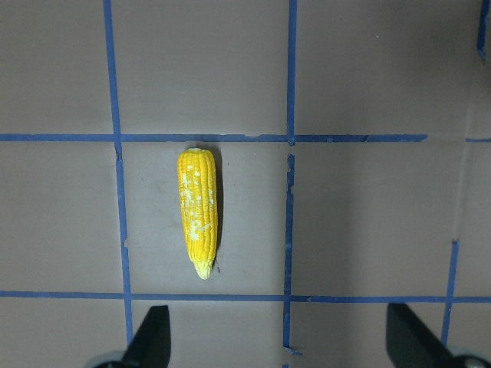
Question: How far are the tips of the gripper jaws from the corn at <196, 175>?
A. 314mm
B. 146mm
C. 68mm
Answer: A.

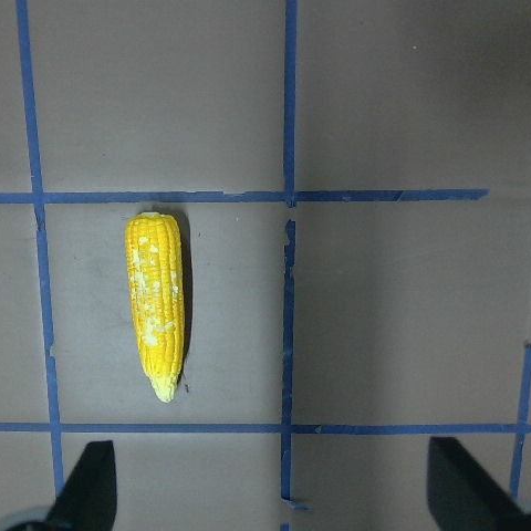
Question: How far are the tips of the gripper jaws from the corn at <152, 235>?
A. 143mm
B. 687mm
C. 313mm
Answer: C.

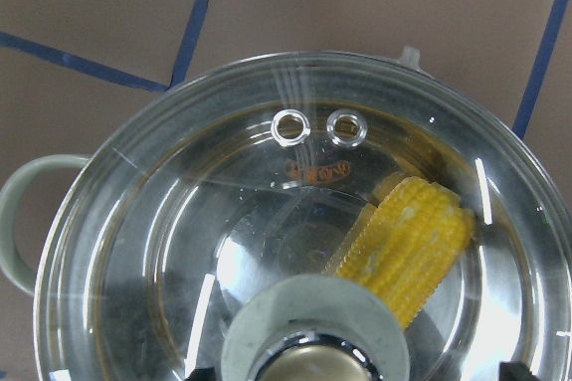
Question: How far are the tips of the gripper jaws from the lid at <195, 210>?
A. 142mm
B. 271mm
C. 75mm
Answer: A.

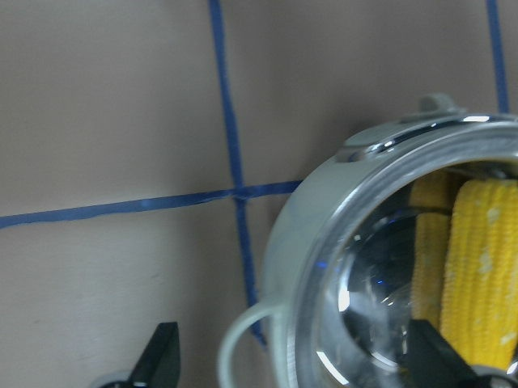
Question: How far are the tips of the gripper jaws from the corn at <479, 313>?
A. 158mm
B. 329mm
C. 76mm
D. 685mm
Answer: A.

